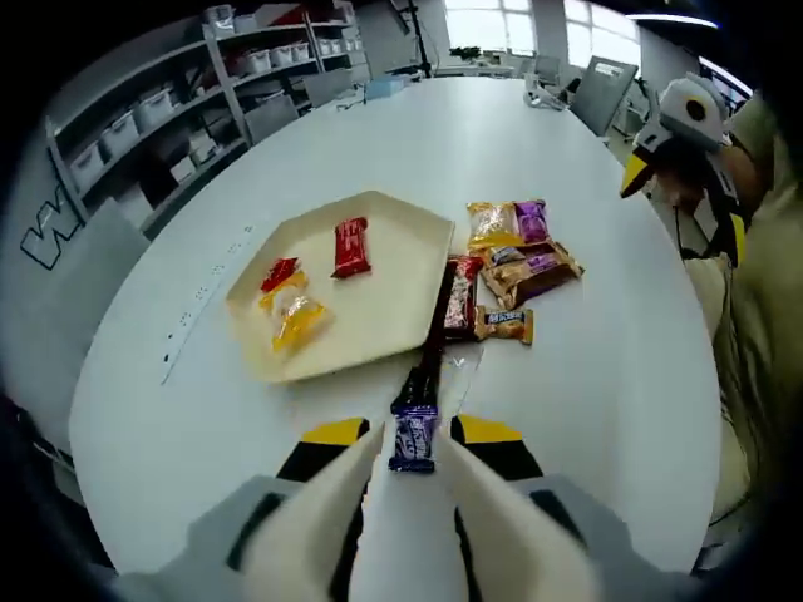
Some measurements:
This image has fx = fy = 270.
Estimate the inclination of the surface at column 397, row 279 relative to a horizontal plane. 1 deg.
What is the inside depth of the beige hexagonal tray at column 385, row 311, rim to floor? 0.9 in.
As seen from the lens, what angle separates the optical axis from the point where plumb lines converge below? 38 deg.
